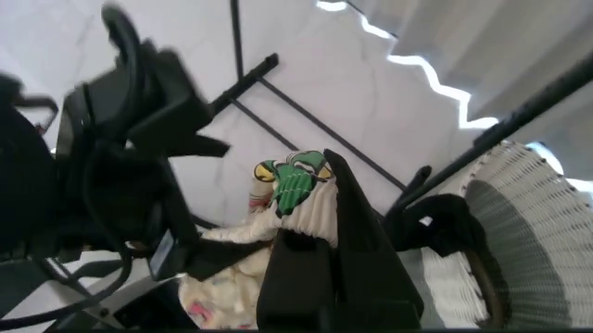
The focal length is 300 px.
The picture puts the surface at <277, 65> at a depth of 120.4 centimeters.
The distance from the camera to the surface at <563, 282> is 65.4 centimeters.
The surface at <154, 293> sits 61.9 centimeters from the camera.
